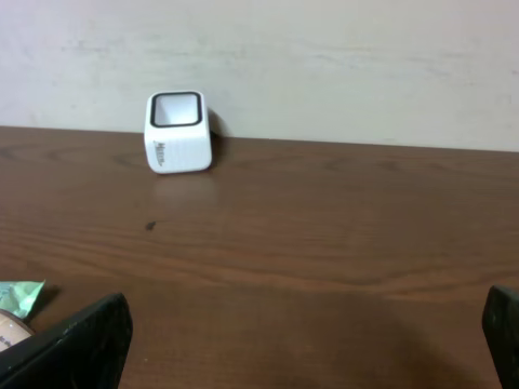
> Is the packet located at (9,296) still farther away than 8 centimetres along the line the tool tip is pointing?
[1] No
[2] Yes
2
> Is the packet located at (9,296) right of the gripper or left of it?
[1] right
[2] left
2
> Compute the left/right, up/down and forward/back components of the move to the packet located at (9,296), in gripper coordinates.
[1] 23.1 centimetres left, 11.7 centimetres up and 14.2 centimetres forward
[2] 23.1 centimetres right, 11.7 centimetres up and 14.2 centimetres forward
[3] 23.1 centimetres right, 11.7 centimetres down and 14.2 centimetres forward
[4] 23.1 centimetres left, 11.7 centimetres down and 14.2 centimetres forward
4
